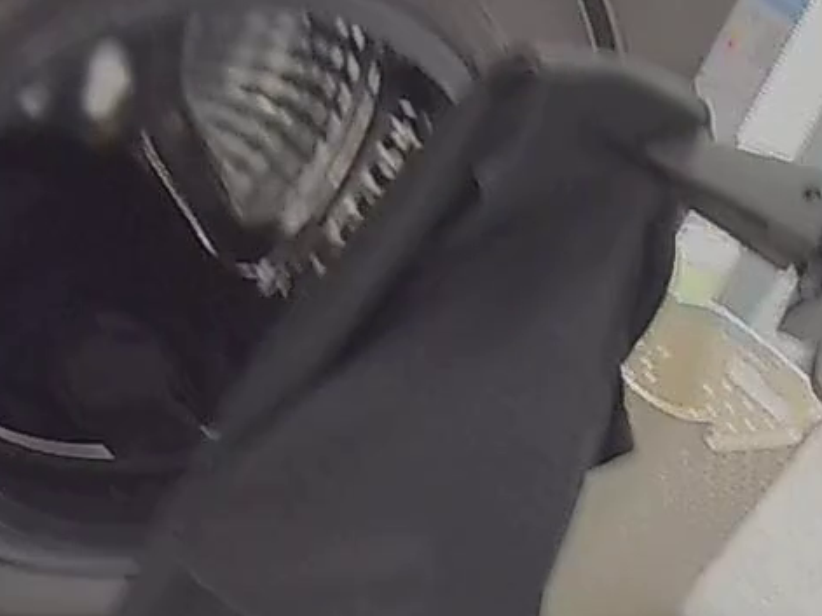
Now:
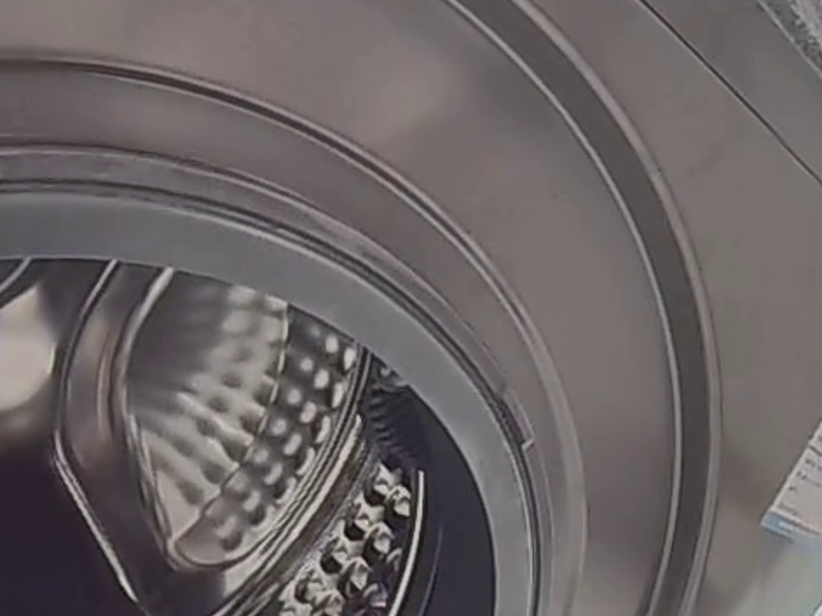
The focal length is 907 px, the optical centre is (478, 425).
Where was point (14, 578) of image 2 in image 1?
[123, 246]
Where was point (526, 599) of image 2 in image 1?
hidden
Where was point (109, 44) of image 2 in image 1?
out of view
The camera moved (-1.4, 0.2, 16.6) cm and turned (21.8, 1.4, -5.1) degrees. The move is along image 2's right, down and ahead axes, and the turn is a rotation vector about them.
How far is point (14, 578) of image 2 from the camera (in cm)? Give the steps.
In image 1: (123, 246)
Lens distortion: too large to triangulate
Depth ≈ 48.2 cm
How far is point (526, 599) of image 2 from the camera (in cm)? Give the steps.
In image 1: hidden, so can't triangulate
Depth ≈ 30.7 cm
